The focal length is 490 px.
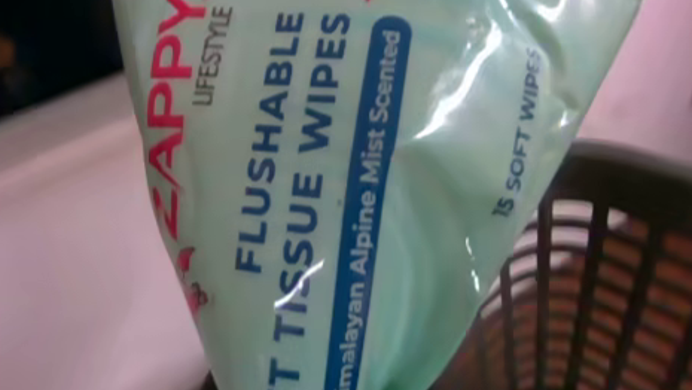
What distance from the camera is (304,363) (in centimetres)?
6.2

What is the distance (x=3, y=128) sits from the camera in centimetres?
26.4

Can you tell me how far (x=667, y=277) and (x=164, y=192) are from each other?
34.3 cm

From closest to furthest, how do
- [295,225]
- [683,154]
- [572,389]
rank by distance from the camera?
1. [295,225]
2. [572,389]
3. [683,154]

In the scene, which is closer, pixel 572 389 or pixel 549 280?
pixel 549 280

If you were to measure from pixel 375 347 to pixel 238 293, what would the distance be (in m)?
0.020

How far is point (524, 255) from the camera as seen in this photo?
37.0 cm

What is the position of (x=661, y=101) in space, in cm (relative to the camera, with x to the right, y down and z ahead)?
(34.8, -10.3, 54.5)

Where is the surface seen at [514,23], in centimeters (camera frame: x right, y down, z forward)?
(2.5, -2.6, 7.4)

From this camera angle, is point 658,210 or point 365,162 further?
point 658,210

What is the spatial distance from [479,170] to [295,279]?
0.031m

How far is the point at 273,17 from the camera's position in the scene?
0.217ft

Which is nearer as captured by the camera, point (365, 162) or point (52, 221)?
point (365, 162)

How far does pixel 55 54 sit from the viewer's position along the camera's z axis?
0.894ft

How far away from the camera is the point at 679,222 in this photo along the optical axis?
29.3cm

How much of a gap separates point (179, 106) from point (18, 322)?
0.298m

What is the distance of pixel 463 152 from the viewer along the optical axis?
7.0cm

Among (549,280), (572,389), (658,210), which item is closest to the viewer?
(658,210)

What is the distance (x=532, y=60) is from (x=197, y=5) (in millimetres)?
51

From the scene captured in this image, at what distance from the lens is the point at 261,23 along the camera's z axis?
0.217 ft

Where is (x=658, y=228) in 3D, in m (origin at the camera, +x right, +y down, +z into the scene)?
(0.192, 0.021, 0.304)

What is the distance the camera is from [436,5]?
0.069 metres

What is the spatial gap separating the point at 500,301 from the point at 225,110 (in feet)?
1.177
